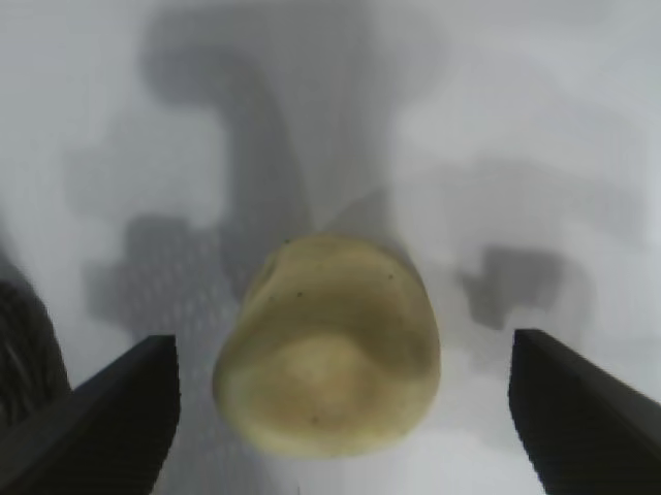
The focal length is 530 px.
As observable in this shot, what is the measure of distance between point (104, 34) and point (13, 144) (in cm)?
5.1

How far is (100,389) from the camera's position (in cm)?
9.3

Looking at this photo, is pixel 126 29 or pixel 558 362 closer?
pixel 558 362

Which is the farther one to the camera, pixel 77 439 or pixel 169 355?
pixel 169 355

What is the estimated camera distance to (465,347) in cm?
15.2

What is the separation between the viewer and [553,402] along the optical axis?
102 mm

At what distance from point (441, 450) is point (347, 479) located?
0.03 meters

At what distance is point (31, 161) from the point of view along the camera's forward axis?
179mm

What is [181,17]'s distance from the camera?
0.16 m

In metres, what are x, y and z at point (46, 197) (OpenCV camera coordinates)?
(-0.096, -0.013, 0.179)

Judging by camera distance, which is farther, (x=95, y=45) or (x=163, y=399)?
(x=95, y=45)

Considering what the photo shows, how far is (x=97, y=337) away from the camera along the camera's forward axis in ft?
0.61

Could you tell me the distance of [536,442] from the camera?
109mm

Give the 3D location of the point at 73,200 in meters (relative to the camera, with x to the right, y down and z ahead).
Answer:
(-0.086, -0.012, 0.177)

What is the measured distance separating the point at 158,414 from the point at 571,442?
0.261ft

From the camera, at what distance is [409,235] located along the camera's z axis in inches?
5.92

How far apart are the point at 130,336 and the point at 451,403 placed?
0.356ft
